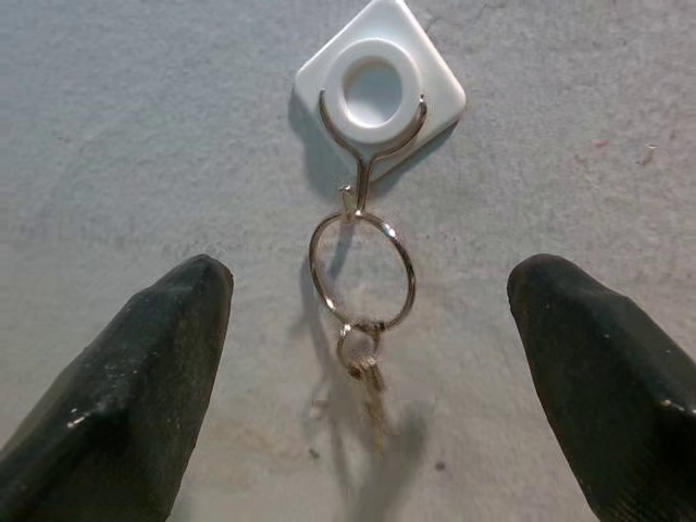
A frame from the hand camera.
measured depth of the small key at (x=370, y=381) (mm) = 167
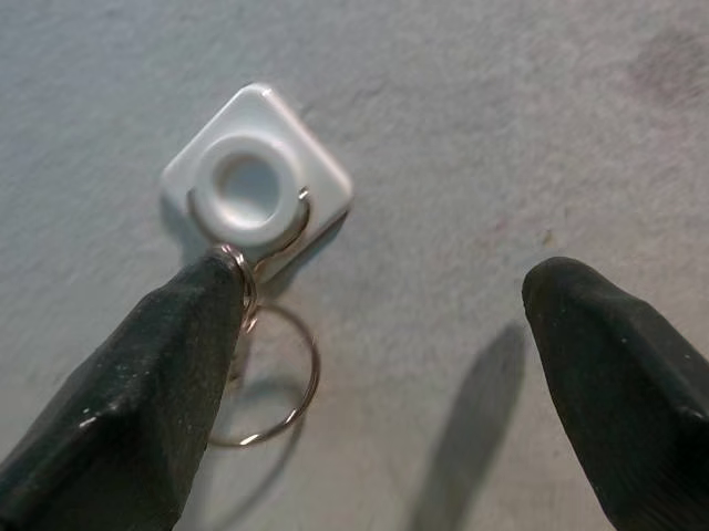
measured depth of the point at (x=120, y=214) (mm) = 129
